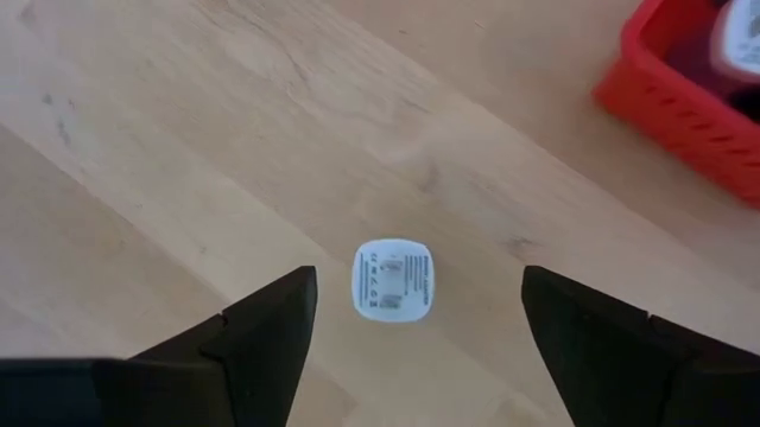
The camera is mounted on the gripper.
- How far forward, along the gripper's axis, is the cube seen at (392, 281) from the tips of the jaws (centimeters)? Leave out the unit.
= 1.9
